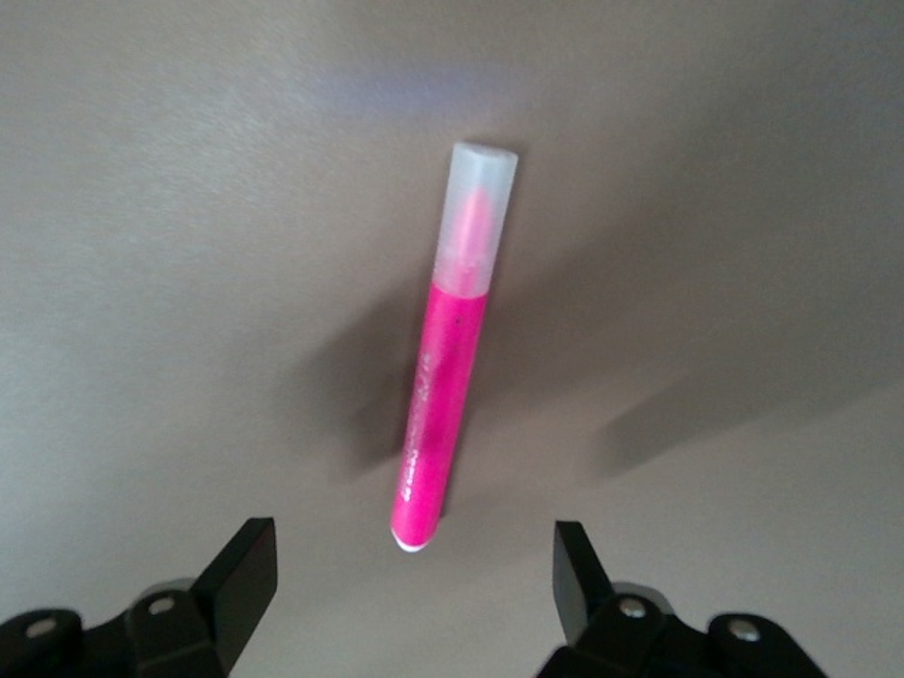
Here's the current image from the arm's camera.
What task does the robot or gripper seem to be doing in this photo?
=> It seems to be lining up its open gripper to pick up a pink marker.
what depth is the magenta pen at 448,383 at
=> 16.0 cm.
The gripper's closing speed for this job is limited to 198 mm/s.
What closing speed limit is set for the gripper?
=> The gripper's closing speed is limited to 198 mm/s.
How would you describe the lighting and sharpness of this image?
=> The image is dim and slightly soft, with blurry shadows across the surface.
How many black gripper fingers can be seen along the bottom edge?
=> Two fingers
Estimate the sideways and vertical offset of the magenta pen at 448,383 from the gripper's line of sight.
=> 0.9 cm right, 4.8 cm up.
